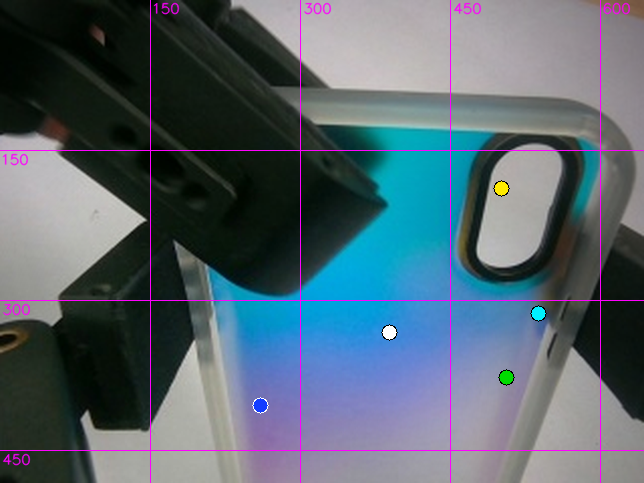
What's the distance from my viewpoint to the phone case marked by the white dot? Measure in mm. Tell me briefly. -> Depth: 84 millimetres.
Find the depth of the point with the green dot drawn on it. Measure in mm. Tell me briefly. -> I'd say 83 millimetres.
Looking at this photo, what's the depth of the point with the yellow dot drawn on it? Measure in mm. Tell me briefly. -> Its depth is about 247 millimetres.
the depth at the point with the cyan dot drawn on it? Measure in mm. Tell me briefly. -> The depth is 76 millimetres.
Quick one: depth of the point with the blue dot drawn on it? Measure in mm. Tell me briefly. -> It's about 90 millimetres away.
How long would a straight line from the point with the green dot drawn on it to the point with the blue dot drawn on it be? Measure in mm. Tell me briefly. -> The distance is about 49 millimetres.
